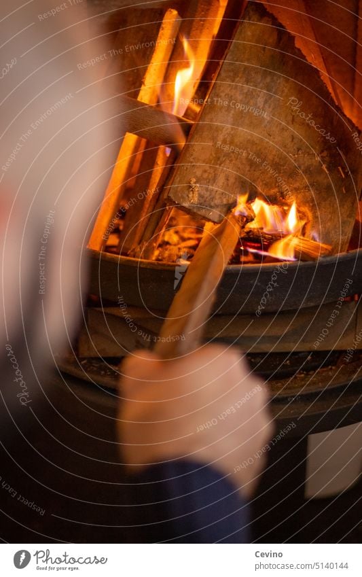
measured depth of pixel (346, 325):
89.1 cm
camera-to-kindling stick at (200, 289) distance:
81.9 cm
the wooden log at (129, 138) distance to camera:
94.1 cm
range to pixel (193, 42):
92.5 cm
